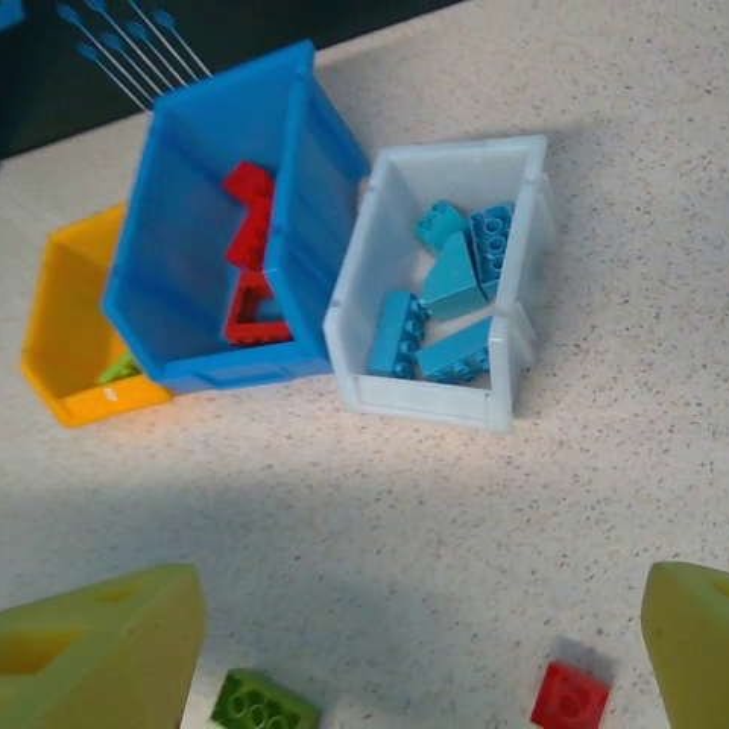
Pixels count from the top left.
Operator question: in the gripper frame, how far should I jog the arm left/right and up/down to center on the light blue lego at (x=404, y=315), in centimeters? 0.8 to the left; 7.6 down
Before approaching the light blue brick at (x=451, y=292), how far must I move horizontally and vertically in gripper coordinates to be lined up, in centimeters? 2.4 to the right; 5.9 down
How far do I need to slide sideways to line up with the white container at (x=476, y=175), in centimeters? 4.1 to the right
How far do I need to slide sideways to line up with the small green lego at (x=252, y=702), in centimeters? 10.2 to the left
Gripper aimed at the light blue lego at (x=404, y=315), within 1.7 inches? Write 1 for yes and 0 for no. 0
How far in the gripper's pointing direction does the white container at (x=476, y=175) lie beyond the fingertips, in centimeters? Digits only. 35.5
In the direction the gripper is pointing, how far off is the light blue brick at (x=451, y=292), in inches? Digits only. 12.5
